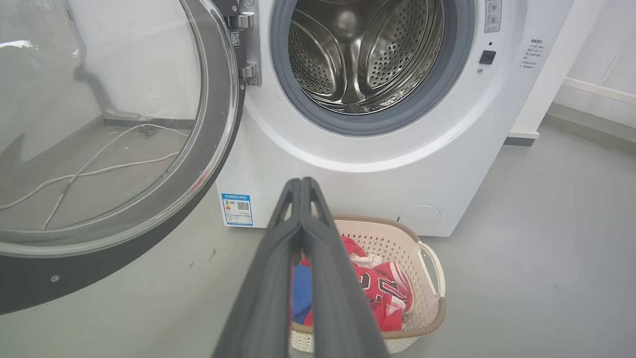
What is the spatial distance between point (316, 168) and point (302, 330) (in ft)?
0.996

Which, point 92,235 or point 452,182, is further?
point 452,182

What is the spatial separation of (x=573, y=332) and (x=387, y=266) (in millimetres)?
439

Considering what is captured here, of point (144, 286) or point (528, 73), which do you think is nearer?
point (528, 73)

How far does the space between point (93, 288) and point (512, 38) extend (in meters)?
0.970

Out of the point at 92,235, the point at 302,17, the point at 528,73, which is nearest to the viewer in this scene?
the point at 92,235

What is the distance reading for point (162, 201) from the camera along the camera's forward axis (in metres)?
0.320

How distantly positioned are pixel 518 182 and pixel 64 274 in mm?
1271

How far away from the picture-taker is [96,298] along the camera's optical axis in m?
0.543

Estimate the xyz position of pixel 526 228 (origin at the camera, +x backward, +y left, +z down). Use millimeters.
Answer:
(-791, -644, 152)

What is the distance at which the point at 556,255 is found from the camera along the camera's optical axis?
0.714 meters

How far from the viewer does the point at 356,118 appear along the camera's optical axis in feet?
1.729

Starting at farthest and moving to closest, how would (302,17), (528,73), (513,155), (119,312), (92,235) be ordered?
(513,155)
(302,17)
(119,312)
(528,73)
(92,235)

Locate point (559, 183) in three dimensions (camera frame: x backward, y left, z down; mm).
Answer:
(-988, -945, 19)

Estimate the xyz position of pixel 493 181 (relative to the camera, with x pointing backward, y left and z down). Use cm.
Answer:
(-97.4, -66.2, 1.1)

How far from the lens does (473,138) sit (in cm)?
51.5

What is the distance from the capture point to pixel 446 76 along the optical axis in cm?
46.1

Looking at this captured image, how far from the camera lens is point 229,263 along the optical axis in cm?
63.5

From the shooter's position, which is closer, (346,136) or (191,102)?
(191,102)

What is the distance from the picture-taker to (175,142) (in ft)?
1.097

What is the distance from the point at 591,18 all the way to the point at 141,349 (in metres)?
1.679

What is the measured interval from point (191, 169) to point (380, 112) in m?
0.367

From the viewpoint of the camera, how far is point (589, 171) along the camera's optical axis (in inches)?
42.26
